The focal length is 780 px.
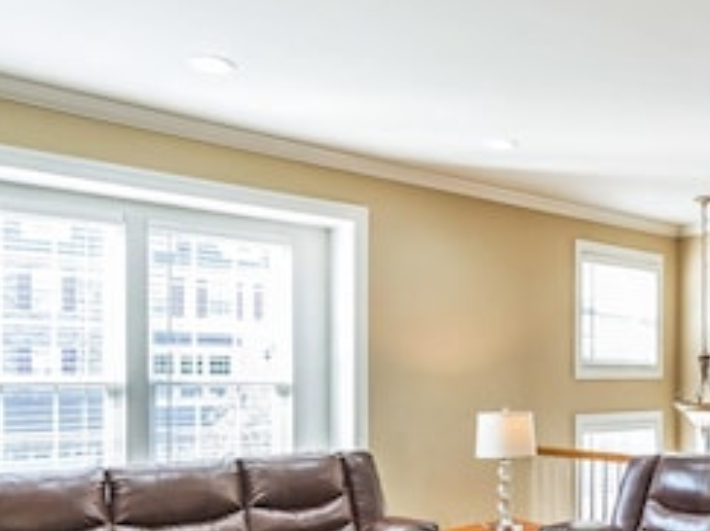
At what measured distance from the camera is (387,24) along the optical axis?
313 cm

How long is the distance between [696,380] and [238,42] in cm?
468

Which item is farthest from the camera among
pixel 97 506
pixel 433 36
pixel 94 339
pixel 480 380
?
pixel 480 380

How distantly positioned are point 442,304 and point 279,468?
5.33 feet

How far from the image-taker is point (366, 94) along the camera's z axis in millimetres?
3898

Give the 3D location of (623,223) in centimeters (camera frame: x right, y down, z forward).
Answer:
(218, -36, 615)

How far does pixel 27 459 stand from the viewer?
4292mm

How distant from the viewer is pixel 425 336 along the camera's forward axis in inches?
202

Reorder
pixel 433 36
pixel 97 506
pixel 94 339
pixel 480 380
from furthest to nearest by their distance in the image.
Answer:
pixel 480 380 > pixel 94 339 > pixel 97 506 > pixel 433 36

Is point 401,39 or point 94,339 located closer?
point 401,39

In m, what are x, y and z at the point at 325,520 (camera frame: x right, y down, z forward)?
(-0.14, 1.34, 4.11)

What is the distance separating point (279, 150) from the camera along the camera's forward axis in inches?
187

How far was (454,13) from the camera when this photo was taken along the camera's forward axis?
2978 mm

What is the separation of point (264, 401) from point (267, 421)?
4.9 inches

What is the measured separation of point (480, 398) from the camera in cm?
529

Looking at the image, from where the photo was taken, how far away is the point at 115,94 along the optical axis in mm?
4278

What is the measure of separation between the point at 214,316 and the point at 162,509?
1.26m

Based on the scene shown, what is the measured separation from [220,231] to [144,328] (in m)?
0.69

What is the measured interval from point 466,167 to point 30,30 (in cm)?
245

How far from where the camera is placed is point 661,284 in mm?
6351

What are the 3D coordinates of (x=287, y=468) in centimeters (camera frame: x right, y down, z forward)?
(-33, 107, 420)

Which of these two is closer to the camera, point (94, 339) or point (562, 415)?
point (94, 339)

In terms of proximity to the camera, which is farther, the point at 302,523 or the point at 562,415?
the point at 562,415
